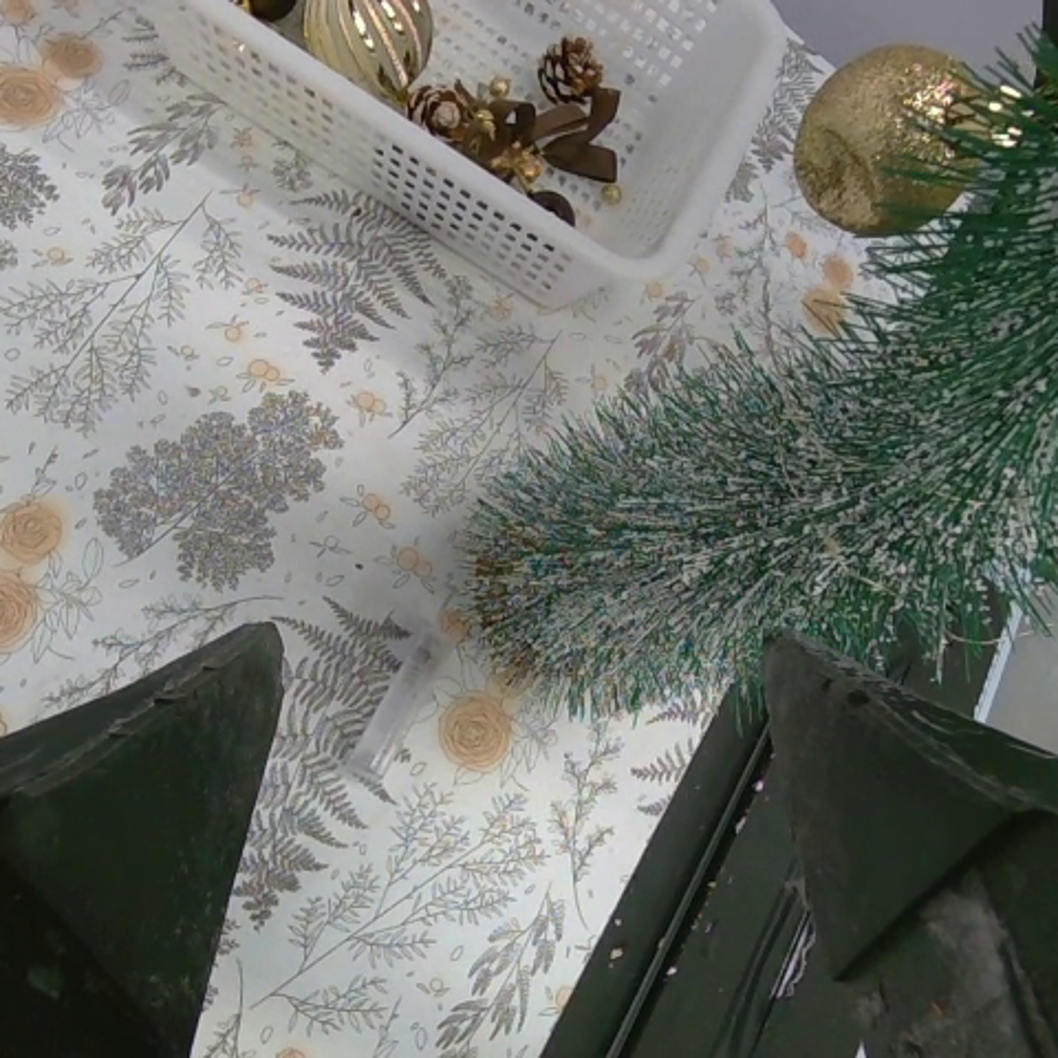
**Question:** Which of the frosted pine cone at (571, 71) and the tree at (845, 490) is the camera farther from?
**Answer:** the frosted pine cone

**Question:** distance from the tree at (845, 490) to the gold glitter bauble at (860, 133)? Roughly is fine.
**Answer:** 0.08 metres

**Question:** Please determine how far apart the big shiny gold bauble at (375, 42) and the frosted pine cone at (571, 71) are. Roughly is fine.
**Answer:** 0.14 metres

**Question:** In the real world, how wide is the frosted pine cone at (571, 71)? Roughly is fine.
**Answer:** 0.04 metres

